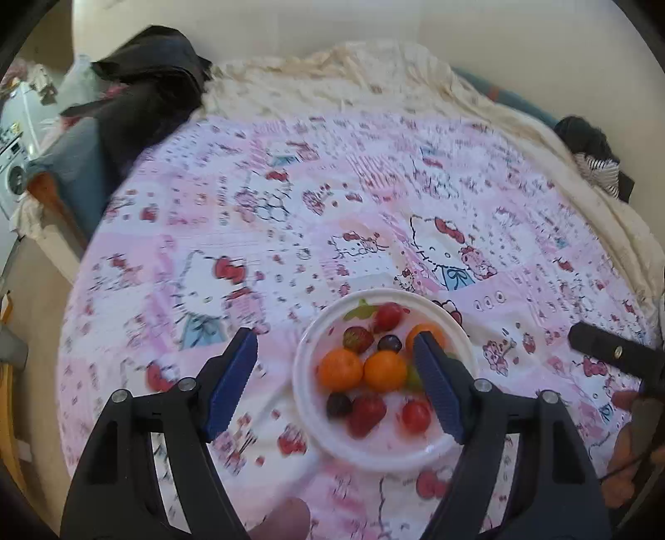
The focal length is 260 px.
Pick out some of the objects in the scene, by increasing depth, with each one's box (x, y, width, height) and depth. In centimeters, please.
white plate: [293, 289, 185, 183]; 19.6 cm
red strawberry: [348, 394, 39, 44]; 20.5 cm
red tomato: [401, 400, 30, 35]; 20.7 cm
dark purple fruit: [326, 392, 27, 26]; 20.9 cm
orange fruit: [364, 350, 43, 43]; 22.0 cm
orange fruit: [316, 348, 47, 44]; 22.1 cm
green fruit: [405, 365, 19, 27]; 23.1 cm
red strawberry: [342, 326, 32, 28]; 25.1 cm
orange fruit: [405, 323, 42, 30]; 25.7 cm
dark purple fruit: [377, 334, 25, 19]; 26.1 cm
red tomato: [373, 302, 31, 31]; 28.0 cm
green fruit: [343, 299, 36, 22]; 28.5 cm

